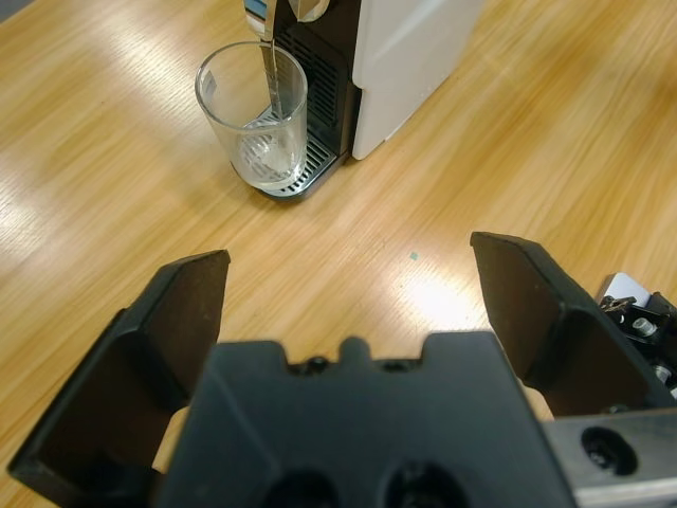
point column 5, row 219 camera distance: 277 mm
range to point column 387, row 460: 41 mm
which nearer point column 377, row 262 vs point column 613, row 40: point column 377, row 262
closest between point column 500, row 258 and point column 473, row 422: point column 473, row 422
